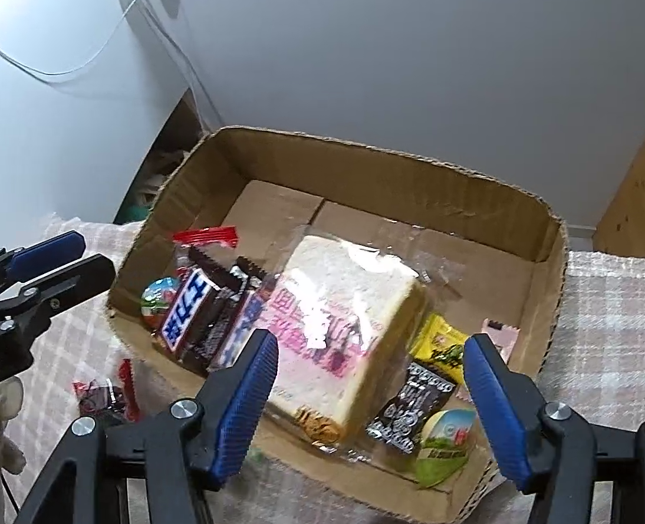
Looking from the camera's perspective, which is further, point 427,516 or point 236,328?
point 236,328

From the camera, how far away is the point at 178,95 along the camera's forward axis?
675 mm

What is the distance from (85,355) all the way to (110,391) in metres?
0.085

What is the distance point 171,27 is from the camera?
550 mm

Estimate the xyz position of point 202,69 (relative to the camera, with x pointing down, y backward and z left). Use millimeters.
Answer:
(-387, -644, 257)

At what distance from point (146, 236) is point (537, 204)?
255 millimetres

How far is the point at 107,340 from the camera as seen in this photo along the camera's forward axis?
29.3 cm

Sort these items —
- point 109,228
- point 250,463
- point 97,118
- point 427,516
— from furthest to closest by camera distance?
point 97,118 > point 109,228 > point 250,463 > point 427,516

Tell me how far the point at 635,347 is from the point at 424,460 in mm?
152

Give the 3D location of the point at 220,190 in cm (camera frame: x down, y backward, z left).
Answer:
(-5.8, -29.0, 8.5)

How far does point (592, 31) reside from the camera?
1.143 feet

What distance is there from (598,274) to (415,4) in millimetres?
462

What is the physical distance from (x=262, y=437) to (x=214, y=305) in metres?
0.085

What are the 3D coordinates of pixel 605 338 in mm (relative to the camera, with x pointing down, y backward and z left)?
(50, -172, -173)

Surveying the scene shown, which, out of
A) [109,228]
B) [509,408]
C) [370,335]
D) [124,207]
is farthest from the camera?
[124,207]

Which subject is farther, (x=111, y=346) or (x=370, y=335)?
(x=111, y=346)

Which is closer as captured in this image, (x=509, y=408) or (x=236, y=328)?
(x=509, y=408)

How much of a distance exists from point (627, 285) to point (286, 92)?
25.97 inches

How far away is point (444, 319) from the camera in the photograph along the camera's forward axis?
20.5 centimetres

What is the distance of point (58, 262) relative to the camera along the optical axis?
0.616ft

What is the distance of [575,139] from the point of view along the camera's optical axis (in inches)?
21.80

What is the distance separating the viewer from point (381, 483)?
0.158m

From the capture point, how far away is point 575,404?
16.5 cm
